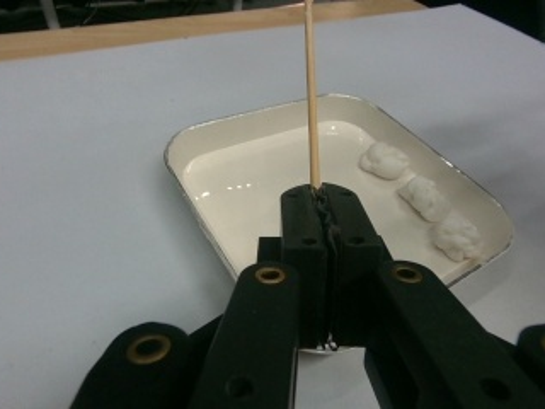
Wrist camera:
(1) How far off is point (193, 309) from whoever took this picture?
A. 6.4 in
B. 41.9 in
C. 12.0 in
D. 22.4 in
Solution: A
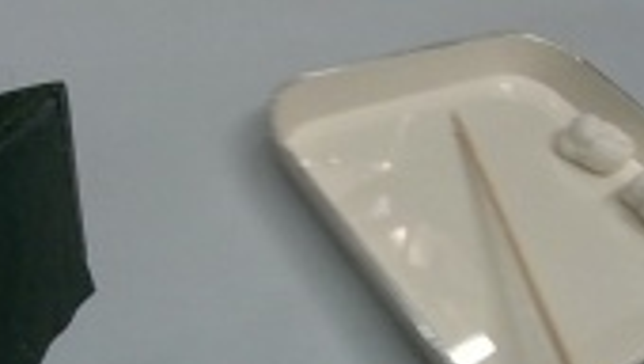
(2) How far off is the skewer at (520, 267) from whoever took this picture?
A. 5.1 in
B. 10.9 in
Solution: B
